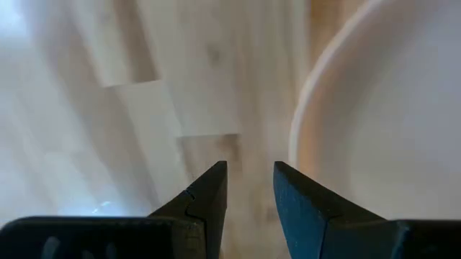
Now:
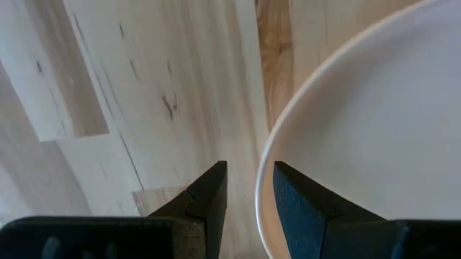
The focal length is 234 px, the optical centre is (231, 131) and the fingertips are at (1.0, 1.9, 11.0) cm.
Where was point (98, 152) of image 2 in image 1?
[150, 98]
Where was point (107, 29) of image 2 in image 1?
out of view
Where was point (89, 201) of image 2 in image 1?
[141, 142]
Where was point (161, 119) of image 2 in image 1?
[206, 67]
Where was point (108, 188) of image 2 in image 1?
[156, 133]
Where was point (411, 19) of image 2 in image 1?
out of view
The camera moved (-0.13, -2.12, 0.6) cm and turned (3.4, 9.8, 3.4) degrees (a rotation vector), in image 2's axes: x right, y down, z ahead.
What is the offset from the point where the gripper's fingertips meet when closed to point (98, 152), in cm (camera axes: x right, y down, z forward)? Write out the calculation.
In image 1: (150, 98)
Lens distortion: small
Without the rotation = (150, 98) rotated by (-3.4, -9.8, -3.4) degrees = (101, 116)
Shift in y = 116 - 152 = -36 px
Pixels from centre = 116 - 131 = -15 px
Depth = (focal length * move down - pixels from centre * move ahead) / shift = (234 * (-2.12) - (-15) * 0.6) / (-36) = (-496.08 - (-9)) / (-36) = -487.08 / (-36) = 13.5 cm
Right of the camera ≈ -7.8 cm
Down from the camera ≈ 1.3 cm
Offset = (right, down, depth) - fingertips = (-7.8, 1.3, 13.5) - (1.0, 1.9, 11.0) = (-8.8, -0.6, 2.5) cm
Is that point where the fingertips would close? no
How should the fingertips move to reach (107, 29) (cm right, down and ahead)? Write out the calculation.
In image 1: out of view, so can't triangulate
Depth ≈ 11.2 cm
Right of the camera = (x - centre x) * depth / focal length = (107 - 231) * 11.2 / 234 = -5.9 cm
Down from the camera = (y - centre y) * depth / focal length = (29 - 131) * 11.2 / 234 = -4.9 cm
Offset = (right, down, depth) - fingertips = (-5.9, -4.9, 11.2) - (1.0, 1.9, 11.0) = (-6.9, -6.8, 0.2) cm
Is that point where the fingertips would close? no
